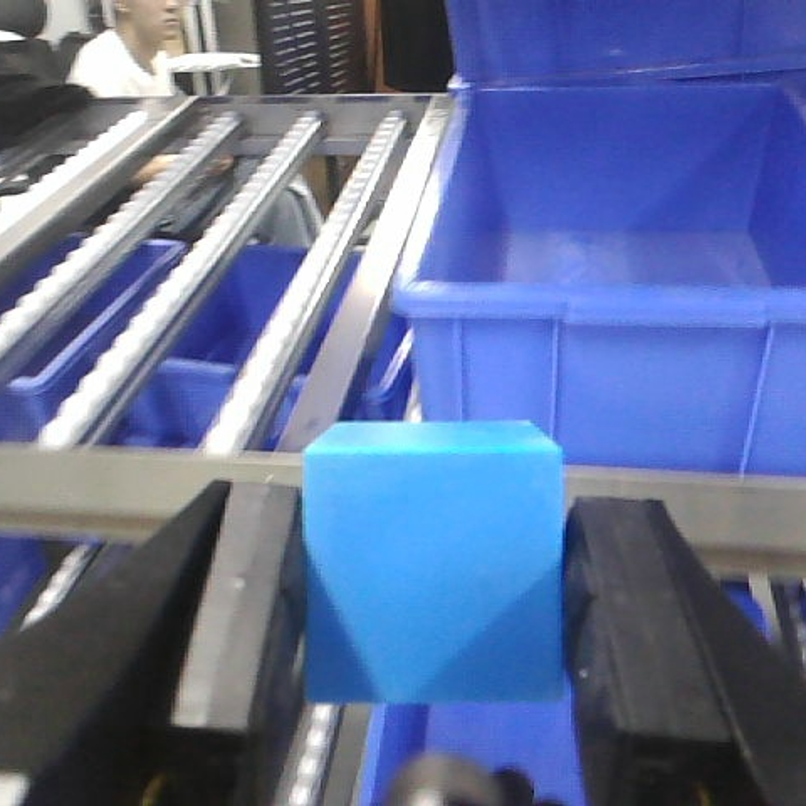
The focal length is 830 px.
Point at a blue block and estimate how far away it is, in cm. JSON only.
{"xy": [430, 538], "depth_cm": 10.9}
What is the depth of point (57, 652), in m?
0.075
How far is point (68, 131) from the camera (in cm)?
148.2
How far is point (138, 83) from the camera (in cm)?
214.2
